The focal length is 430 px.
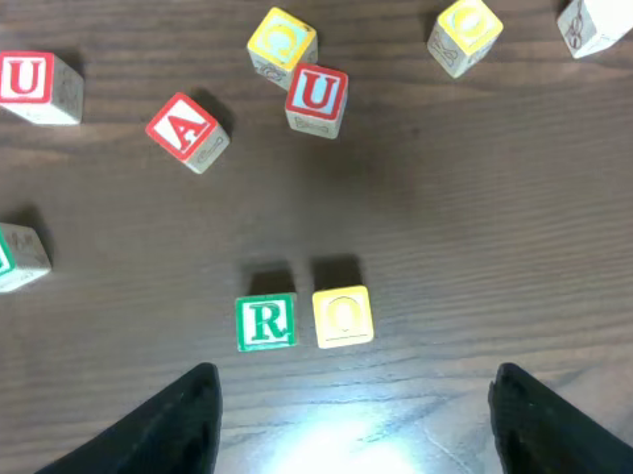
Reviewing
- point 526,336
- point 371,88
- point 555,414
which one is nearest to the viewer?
point 555,414

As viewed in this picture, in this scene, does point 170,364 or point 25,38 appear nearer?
point 170,364

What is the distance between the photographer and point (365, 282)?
0.258 meters

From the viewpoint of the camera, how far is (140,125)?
0.274 meters

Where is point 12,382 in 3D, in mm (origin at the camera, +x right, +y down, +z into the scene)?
(-175, 84, 261)

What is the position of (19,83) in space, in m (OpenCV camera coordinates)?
(-0.162, -0.084, 0.247)

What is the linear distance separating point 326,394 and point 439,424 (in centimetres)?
7.0

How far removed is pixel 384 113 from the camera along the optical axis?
0.881ft

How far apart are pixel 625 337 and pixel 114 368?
0.309m

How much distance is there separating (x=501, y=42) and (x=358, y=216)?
15.0 centimetres

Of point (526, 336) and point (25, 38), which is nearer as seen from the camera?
point (526, 336)

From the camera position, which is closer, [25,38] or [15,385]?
[15,385]

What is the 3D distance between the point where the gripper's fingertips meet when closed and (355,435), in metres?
0.176

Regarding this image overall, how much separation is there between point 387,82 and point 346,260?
117 millimetres

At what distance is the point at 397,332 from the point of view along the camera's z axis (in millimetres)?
254

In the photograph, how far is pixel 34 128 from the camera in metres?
0.277

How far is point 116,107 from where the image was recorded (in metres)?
0.276

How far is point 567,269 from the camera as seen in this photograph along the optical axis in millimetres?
254

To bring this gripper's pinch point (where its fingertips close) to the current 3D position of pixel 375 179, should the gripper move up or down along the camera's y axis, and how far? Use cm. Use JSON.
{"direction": "up", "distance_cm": 6.9}

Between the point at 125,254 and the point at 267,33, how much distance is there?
0.505 ft

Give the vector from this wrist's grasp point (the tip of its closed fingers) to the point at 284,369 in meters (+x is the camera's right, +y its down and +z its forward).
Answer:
(-0.026, 0.044, 0.160)

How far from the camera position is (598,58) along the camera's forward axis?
267 millimetres

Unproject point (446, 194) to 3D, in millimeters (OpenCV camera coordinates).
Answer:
(81, -27, 262)

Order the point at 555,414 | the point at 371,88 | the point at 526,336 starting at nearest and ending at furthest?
the point at 555,414 < the point at 526,336 < the point at 371,88

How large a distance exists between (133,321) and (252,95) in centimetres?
15.5

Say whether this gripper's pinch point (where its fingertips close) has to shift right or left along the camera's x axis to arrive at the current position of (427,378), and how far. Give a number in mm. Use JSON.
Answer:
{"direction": "right", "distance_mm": 60}

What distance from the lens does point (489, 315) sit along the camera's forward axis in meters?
0.253
